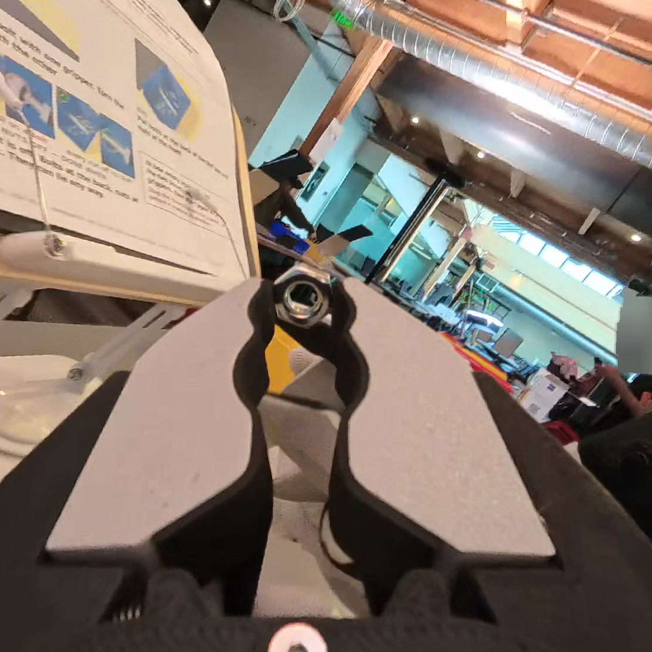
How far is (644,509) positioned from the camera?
18.6 cm

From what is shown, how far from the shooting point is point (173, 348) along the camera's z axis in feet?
0.320

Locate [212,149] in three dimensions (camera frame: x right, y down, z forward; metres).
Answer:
(-0.106, -0.162, 0.429)

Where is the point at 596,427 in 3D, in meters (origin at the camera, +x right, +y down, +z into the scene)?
(1.465, 0.556, 2.703)

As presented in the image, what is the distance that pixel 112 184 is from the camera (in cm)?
30.2

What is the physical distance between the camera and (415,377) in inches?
3.67

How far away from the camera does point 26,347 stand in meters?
0.455

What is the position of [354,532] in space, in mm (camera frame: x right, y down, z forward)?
(4, 31, 71)

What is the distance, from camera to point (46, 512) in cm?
6.5

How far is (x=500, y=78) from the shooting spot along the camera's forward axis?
3883 millimetres

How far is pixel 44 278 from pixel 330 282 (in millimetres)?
189

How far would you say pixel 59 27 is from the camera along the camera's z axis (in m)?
0.281

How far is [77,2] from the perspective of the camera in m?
0.297
